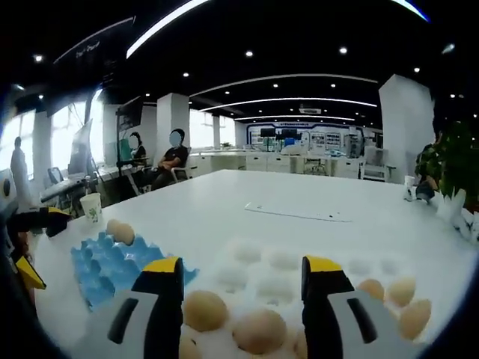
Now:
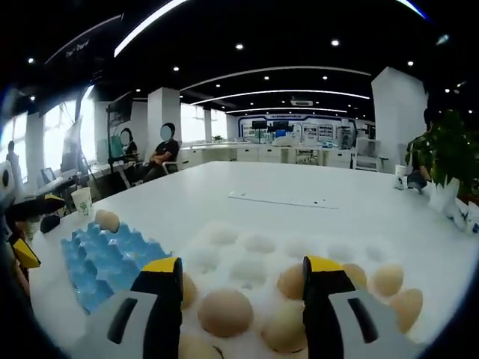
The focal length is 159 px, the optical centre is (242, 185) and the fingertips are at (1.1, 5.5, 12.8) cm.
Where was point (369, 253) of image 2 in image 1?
[384, 266]
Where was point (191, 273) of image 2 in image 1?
[217, 290]
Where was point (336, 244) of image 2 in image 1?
[352, 258]
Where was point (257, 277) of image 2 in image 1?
[284, 293]
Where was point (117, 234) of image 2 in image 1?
[132, 247]
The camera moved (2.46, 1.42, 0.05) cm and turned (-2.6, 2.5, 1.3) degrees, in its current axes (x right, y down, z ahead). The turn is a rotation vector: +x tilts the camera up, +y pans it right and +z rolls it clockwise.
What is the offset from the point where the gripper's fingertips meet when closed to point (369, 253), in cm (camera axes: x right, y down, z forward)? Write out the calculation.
Match in image 1: (384, 266)
Lens distortion: too large to triangulate
Estimated depth ≈ 13.9 cm
Right of the camera ≈ 16.1 cm
Down from the camera ≈ 8.6 cm
Offset = (right, down, depth) - fingertips = (16.1, 8.6, 13.9) - (1.1, 5.5, 12.8) = (15.0, 3.1, 1.1) cm
Between the fingers? no
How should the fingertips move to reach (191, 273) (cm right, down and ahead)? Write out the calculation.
Match in image 1: (217, 290)
Lens distortion: too large to triangulate
Estimated depth ≈ 14.2 cm
Right of the camera ≈ -5.3 cm
Down from the camera ≈ 9.2 cm
Offset = (right, down, depth) - fingertips = (-5.3, 9.2, 14.2) - (1.1, 5.5, 12.8) = (-6.4, 3.7, 1.4) cm
Between the fingers? no
